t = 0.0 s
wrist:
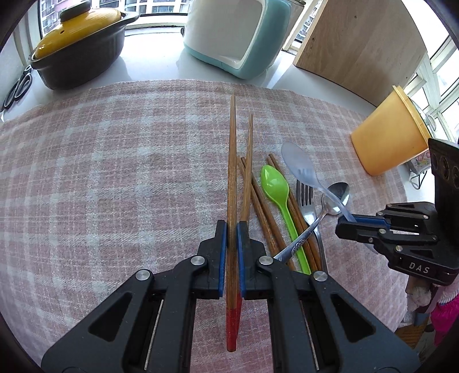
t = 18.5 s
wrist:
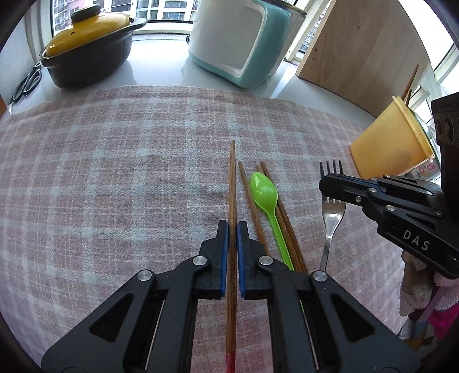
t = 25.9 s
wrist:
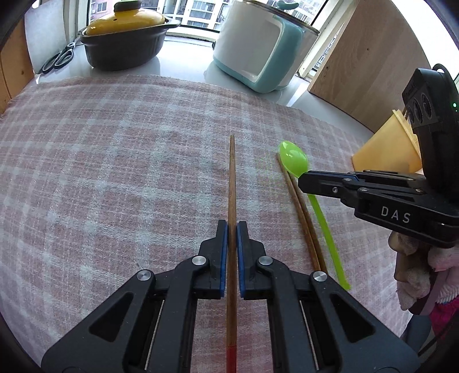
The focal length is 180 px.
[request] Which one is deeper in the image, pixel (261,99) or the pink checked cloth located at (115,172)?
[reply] Pixel (261,99)
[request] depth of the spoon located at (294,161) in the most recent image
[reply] 161 millimetres
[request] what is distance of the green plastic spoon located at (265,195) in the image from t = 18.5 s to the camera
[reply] 166 millimetres
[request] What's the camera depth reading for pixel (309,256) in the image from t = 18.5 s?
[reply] 161 millimetres
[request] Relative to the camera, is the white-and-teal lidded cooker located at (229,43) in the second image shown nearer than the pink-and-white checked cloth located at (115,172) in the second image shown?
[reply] No
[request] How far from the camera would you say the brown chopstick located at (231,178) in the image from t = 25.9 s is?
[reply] 149 millimetres
